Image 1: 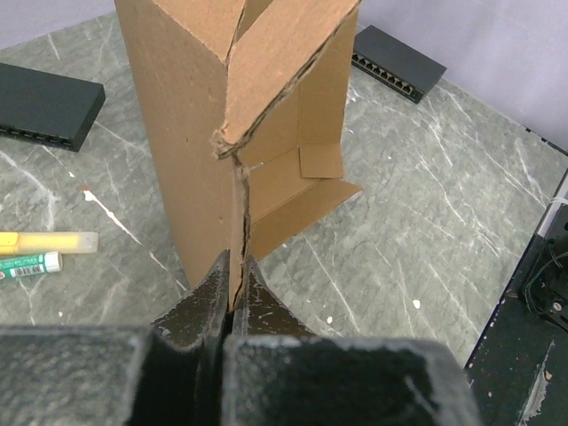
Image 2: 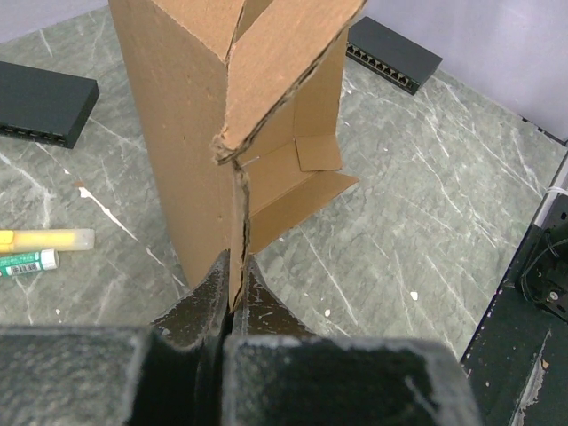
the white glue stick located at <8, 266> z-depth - 33.4 cm.
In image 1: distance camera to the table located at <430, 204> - 52.8 cm.
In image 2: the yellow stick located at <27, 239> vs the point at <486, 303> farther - The point at <486, 303>.
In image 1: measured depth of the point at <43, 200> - 39.9 cm.
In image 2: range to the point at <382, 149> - 55.7 cm.
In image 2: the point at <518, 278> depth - 48.2 cm.
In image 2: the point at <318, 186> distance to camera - 46.9 cm.
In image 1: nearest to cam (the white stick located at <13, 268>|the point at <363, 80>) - The white stick located at <13, 268>.
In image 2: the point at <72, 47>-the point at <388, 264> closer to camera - The point at <388, 264>.
